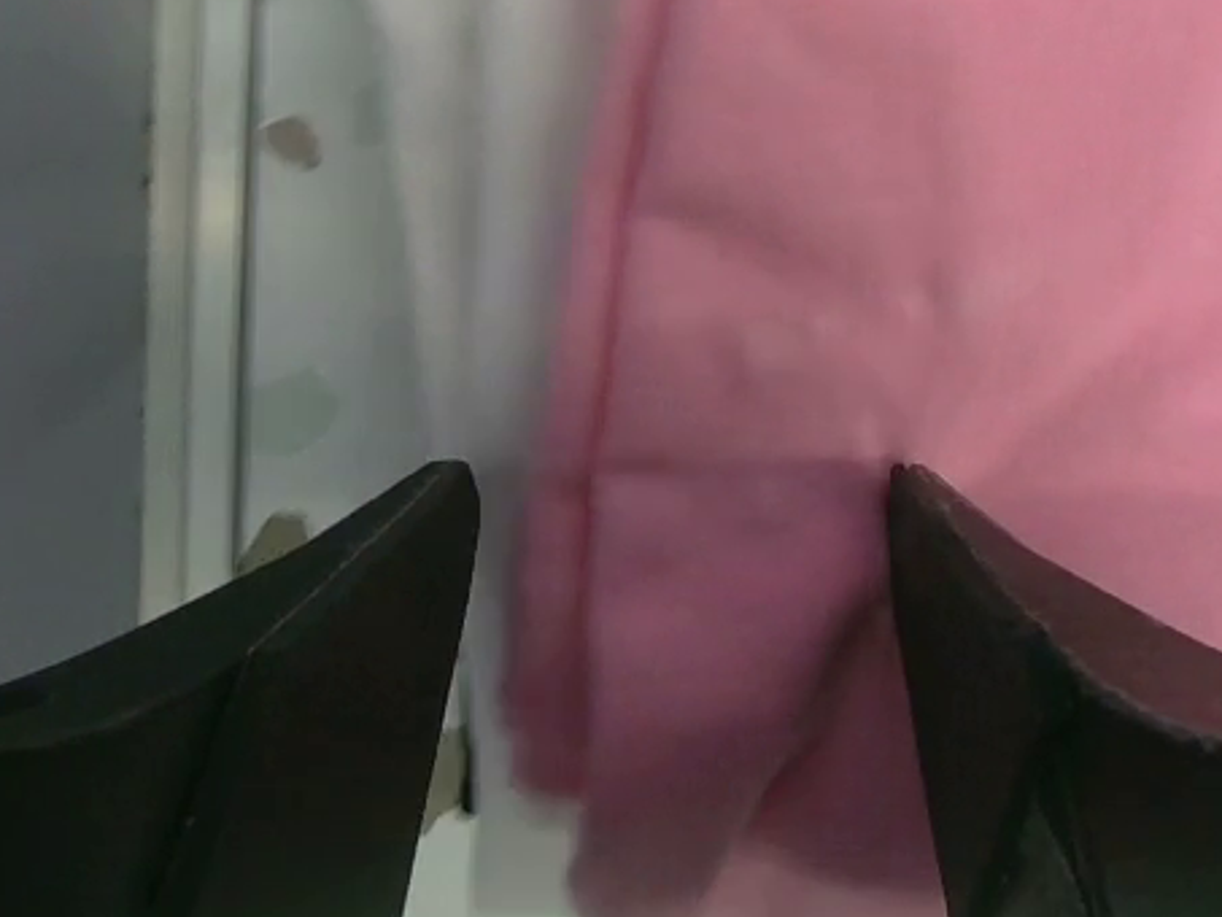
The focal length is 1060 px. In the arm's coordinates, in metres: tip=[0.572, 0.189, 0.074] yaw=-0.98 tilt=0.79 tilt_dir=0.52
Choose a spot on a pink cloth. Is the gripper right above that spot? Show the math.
Pink cloth: at (1091, 120)
Where the gripper would land: (676, 484)
Error right in the image ~ 0.057 m
Error up in the image ~ 0.051 m
Image right, in the arm's axes = (cos(yaw), sin(yaw)) = (cos(-0.98), sin(-0.98)) = (0.557, -0.830)
Image up, in the arm's axes = (-sin(yaw), cos(yaw)) = (0.830, 0.557)
Move = error right * image right + error up * image up = 0.057 * (0.557, -0.830) + 0.051 * (0.830, 0.557) = (0.074, -0.019) m
New position = tip + move = (0.572, 0.189) + (0.074, -0.019) = (0.646, 0.170) m
Length of the move = sqrt(0.074**2 + (-0.019)**2) = 0.076 m
Lined up (within 0.02 m)? 0.076 >= 0.02, so no
